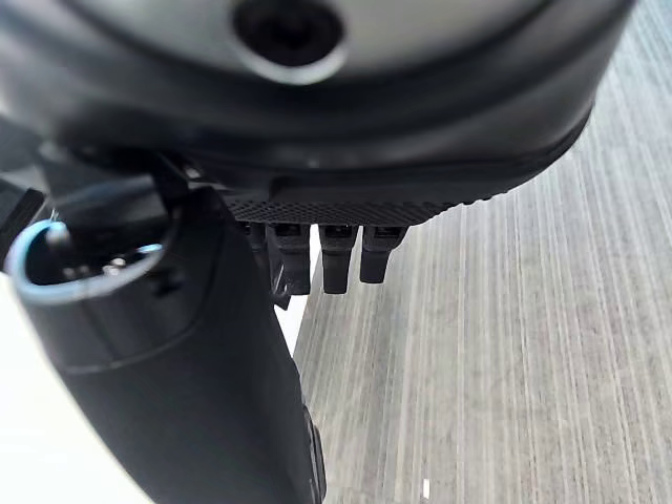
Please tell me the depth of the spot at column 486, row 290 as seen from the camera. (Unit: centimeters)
59.3

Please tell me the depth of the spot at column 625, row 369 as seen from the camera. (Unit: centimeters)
49.1

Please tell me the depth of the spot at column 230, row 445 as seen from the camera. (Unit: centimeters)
6.1

